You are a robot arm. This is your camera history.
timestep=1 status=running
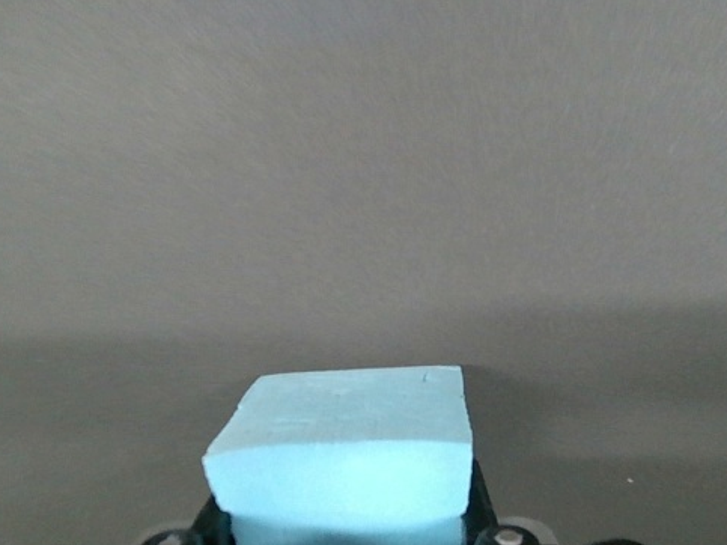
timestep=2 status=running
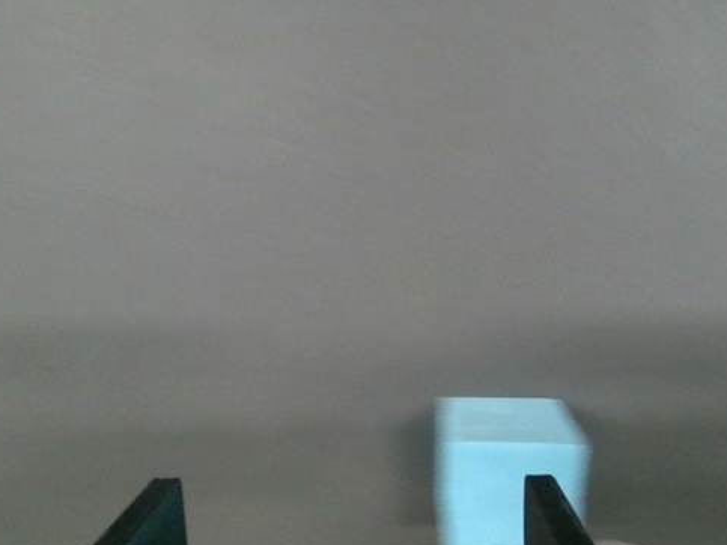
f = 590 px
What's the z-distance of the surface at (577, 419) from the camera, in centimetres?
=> around 31 centimetres
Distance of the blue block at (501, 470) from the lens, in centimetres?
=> around 26 centimetres
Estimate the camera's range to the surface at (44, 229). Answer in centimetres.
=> around 33 centimetres
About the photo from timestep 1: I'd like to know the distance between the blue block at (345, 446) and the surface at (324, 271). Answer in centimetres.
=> around 7 centimetres
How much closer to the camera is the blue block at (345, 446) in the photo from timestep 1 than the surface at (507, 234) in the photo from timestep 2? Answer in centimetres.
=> 18 centimetres
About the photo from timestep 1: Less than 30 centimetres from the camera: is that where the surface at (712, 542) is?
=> yes
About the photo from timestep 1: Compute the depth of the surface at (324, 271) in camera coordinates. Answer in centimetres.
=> around 18 centimetres
